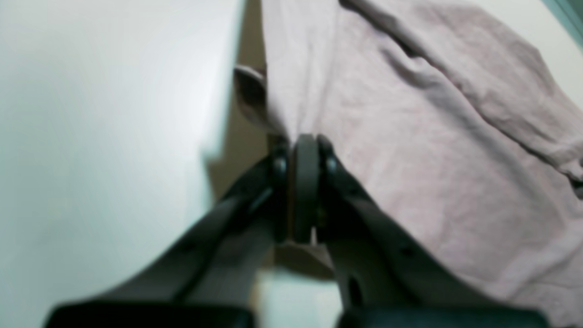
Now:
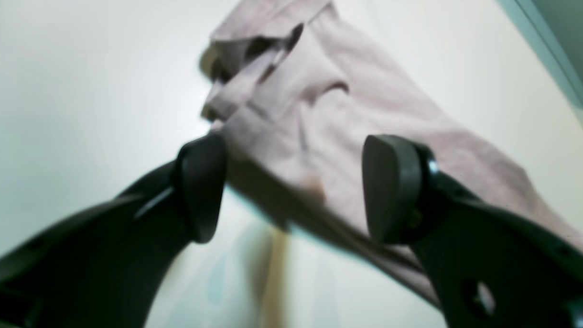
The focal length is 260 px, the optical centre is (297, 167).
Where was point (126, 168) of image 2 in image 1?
[145, 106]
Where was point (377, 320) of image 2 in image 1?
hidden
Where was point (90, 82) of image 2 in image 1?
[104, 32]
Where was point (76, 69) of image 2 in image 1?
[92, 21]
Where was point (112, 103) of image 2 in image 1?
[126, 49]
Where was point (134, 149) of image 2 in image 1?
[149, 89]
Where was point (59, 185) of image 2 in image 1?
[87, 121]
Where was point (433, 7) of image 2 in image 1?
out of view
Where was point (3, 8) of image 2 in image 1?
out of view
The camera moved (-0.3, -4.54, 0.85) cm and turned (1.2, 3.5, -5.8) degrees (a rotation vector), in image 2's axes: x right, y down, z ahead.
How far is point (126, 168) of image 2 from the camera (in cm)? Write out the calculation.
In image 1: (145, 106)
Lens distortion: small
Corrected for the turn = (145, 106) rotated by (-1.2, -3.5, 5.8) degrees = (131, 93)
Disparity in y = 93 − 168 = -75 px
Pixels from centre = 93 − 167 = -74 px
Depth = (focal length × move down − pixels from centre × move ahead) ÷ disparity = (260 × (-4.54) − (-74) × 0.85) ÷ (-75) = (-1180.4 − (-62.9)) ÷ (-75) = -1117.5 ÷ (-75) = 14.9 cm
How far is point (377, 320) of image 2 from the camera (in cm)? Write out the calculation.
In image 1: hidden, so can't triangulate
Depth by eye ≈ 19.8 cm
